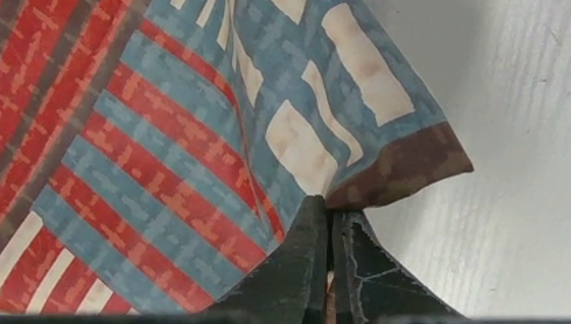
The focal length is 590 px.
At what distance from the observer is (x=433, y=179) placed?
133 millimetres

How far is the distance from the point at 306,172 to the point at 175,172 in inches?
3.13

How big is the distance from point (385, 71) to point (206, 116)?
87 millimetres

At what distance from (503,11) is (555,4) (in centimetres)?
1.5

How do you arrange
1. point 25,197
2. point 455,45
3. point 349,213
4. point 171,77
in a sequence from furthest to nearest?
point 25,197
point 171,77
point 455,45
point 349,213

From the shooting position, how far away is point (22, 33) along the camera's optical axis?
0.715 ft

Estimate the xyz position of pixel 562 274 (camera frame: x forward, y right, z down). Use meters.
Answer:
(0.204, 0.099, 0.040)

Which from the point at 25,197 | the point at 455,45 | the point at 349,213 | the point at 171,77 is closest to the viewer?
the point at 349,213

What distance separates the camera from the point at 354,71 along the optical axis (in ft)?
0.45

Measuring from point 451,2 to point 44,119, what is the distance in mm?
152

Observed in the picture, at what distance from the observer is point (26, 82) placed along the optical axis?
223mm

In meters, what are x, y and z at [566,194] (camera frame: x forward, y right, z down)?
(0.192, 0.095, 0.011)

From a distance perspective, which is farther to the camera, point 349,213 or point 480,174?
point 480,174

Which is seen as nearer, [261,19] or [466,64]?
[261,19]

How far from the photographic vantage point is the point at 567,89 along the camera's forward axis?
18.0 cm

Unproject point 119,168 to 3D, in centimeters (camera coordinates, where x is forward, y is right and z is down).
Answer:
(22.1, -6.0, 0.2)

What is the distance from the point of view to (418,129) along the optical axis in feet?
0.42

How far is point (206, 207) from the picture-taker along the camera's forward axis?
0.21 metres

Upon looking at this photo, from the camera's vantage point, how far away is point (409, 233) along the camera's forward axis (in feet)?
0.70

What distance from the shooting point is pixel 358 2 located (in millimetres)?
146

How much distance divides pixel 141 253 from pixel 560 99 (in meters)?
0.16

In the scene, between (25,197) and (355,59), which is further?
(25,197)

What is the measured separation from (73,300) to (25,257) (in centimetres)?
2.6
